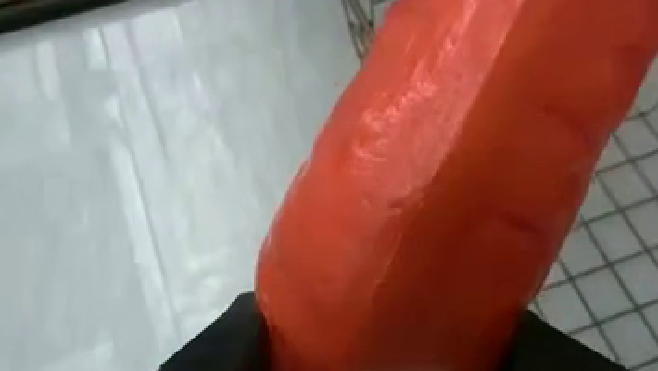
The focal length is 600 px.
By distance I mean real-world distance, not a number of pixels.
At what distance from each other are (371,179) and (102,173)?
35.5cm

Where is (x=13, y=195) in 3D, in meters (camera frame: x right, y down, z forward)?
(-0.207, 0.007, 0.390)

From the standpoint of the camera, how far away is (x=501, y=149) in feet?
0.246

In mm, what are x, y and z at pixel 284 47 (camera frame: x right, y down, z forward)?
(-33, -101, 446)

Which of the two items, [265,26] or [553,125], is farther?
[265,26]

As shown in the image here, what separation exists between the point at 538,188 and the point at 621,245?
0.310 meters

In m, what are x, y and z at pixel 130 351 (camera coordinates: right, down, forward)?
(-0.112, 0.094, 0.333)

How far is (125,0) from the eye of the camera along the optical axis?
48.0 cm

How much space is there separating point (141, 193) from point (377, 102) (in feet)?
1.094

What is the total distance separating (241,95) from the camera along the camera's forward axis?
1.390 ft

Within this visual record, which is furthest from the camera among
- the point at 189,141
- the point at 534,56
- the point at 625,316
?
the point at 189,141

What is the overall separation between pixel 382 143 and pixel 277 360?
0.037m

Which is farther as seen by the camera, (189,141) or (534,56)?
(189,141)

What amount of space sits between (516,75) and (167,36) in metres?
0.422

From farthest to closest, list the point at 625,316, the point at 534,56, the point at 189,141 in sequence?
1. the point at 189,141
2. the point at 625,316
3. the point at 534,56

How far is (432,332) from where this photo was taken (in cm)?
8.2

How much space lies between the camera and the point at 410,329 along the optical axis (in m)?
0.081

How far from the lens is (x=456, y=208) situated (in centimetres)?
7.6

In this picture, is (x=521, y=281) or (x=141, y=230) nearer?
(x=521, y=281)

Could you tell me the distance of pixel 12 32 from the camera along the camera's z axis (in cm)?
46.6

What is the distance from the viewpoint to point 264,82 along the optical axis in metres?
0.429

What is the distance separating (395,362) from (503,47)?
0.044 meters

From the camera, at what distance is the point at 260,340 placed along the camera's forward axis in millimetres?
86
